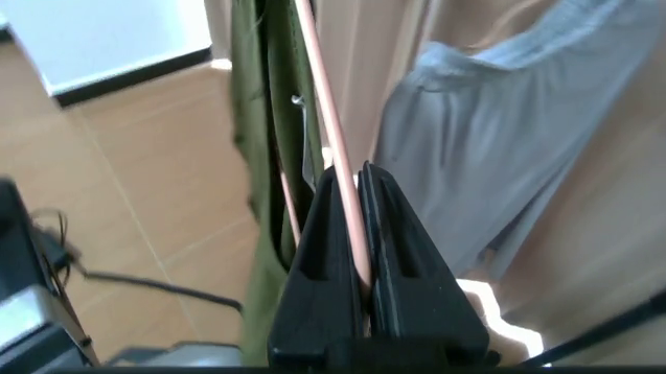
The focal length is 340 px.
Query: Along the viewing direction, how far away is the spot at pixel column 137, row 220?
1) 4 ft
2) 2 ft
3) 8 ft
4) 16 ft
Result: 1
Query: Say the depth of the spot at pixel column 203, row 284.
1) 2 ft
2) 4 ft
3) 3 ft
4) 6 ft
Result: 2
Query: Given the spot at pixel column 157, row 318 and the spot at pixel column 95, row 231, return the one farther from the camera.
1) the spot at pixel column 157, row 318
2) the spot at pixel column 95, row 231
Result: 2
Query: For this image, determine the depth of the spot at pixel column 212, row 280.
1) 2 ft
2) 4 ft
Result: 2
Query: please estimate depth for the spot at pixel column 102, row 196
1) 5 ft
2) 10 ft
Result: 1
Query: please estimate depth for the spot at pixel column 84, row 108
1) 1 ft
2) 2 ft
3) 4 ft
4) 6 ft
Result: 4
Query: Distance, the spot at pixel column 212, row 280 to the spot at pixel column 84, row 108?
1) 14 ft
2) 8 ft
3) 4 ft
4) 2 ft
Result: 3
